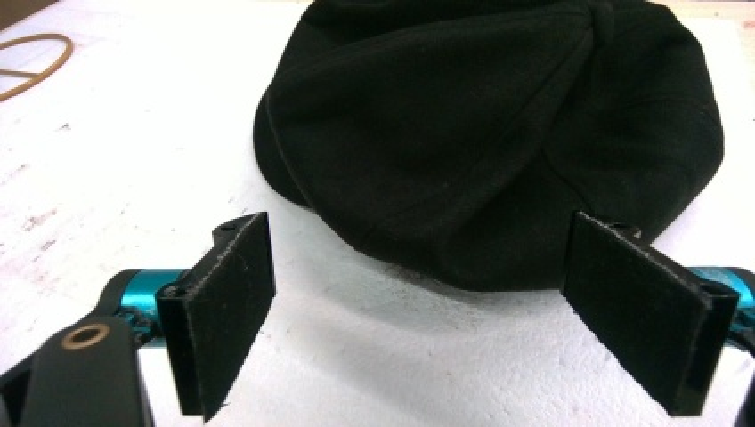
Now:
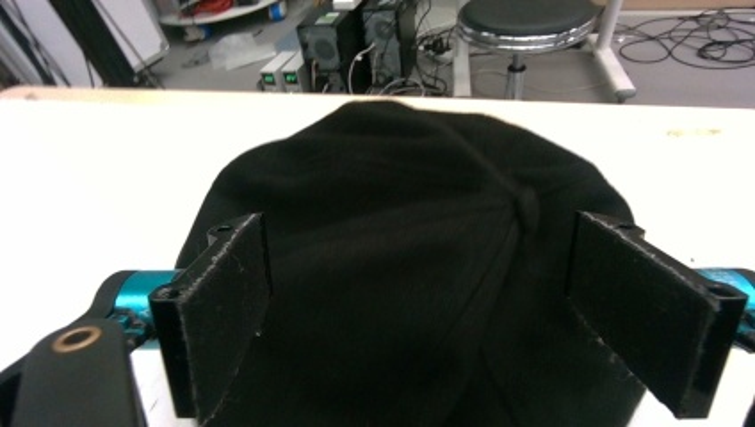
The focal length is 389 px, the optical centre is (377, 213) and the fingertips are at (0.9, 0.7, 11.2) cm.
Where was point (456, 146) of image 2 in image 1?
out of view
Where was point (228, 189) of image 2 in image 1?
[317, 18]
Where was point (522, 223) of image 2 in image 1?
[597, 33]
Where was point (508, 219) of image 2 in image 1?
[585, 25]
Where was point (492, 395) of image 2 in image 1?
[554, 181]
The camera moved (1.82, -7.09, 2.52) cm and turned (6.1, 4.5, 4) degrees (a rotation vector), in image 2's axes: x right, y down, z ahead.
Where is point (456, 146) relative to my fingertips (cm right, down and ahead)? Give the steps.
In image 1: out of view, so can't triangulate
Depth ≈ 17.0 cm
Right of the camera = (x - centre x) * depth / focal length = (456 - 377) * 17.0 / 389 = 3.5 cm
Down from the camera = (y - centre y) * depth / focal length = (146 - 213) * 17.0 / 389 = -2.9 cm
From the fingertips = (right, down, depth) - fingertips = (3.5, -2.9, 17.0) - (0.9, 0.7, 11.2) = (2.6, -3.6, 5.8) cm
Between the fingers? no
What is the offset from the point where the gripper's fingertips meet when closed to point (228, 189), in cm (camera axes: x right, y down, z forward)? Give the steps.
In image 1: (317, 18)
Lens distortion: small
With the camera's turn undone = (317, 18) rotated by (-6.1, -4.5, -4) degrees = (277, 70)
Parallax in y = 70 - 189 = -119 px
Pixels from centre = 70 - 213 = -143 px
Depth = (focal length * move down - pixels from centre * move ahead) / parallax = (389 * (-7.09) - (-143) * 2.52) / (-119) = (-2758.01 - (-360.36)) / (-119) = -2397.65 / (-119) = 20.1 cm
Right of the camera = (x - centre x) * depth / focal length = (228 - 377) * 20.1 / 389 = -7.7 cm
Down from the camera = (y - centre y) * depth / focal length = (189 - 213) * 20.1 / 389 = -1.2 cm
From the fingertips = (right, down, depth) - fingertips = (-7.7, -1.2, 20.1) - (0.9, 0.7, 11.2) = (-8.6, -1.9, 8.9) cm
Between the fingers? no
